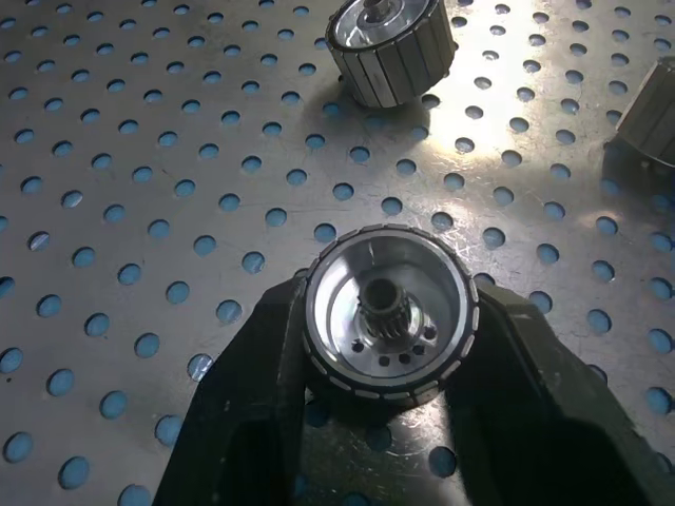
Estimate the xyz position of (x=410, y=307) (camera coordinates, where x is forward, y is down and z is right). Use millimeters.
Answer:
(95, 11, 17)

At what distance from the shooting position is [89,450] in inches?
3.80

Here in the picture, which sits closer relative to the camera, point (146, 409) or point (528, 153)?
point (146, 409)

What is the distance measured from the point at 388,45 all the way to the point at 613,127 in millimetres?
82

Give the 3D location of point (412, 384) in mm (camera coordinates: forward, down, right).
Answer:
(85, 26, 16)

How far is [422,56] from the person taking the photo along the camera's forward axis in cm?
12.2

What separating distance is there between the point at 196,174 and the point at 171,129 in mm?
23

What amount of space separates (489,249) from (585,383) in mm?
54

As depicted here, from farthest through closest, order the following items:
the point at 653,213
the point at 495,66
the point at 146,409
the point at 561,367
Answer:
the point at 495,66 > the point at 653,213 > the point at 146,409 > the point at 561,367

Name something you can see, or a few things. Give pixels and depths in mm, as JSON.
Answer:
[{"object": "metal roller", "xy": [389, 317], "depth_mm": 87}]

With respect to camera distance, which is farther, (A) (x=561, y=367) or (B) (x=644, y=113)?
(B) (x=644, y=113)

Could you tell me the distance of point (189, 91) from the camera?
148 millimetres

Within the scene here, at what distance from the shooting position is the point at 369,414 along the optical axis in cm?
9.4

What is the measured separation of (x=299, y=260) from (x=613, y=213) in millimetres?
94

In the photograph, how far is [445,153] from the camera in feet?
0.435

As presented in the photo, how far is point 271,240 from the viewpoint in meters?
0.118

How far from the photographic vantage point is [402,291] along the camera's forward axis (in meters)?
0.086

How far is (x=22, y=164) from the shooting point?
0.441ft
